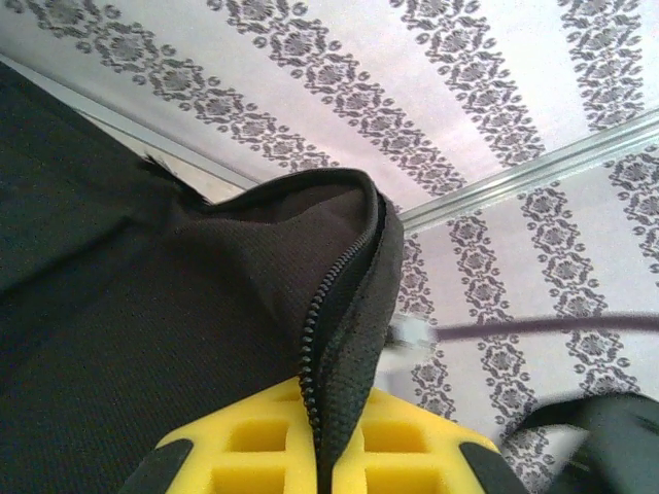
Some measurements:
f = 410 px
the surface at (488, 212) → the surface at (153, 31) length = 604 mm
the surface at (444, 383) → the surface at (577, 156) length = 443 mm
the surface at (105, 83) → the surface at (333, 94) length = 264 mm
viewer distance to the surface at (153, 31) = 402 mm
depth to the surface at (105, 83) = 451 mm
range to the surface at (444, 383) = 719 mm
